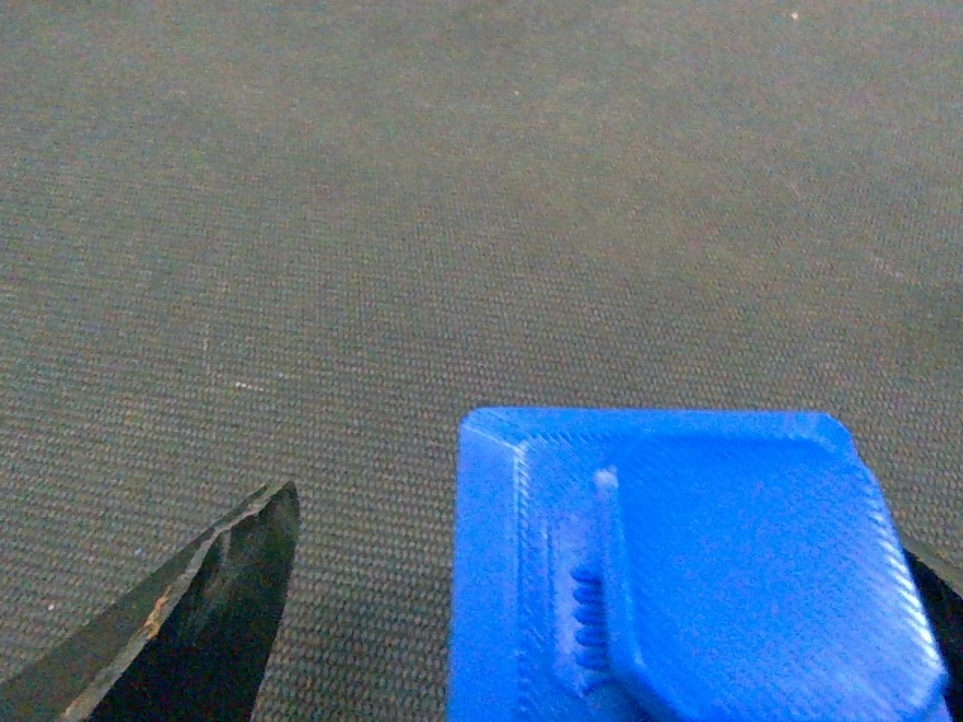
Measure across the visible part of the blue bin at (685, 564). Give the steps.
Real size ≈ 4.8 cm
Endpoints: (455, 564), (906, 564)
Apparent size = 906 - 455 = 451 px
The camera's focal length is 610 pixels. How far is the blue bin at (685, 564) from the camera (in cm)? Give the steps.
Distance = focal length * real size / apparent size = 610 * 4.8 / 451 = 6.5 cm
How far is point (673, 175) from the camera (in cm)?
19.8
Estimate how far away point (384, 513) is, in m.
0.131
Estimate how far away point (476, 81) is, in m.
0.228
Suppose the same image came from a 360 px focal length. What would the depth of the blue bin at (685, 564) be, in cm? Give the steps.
Distance = focal length * real size / apparent size = 360 * 4.8 / 451 = 3.8 cm
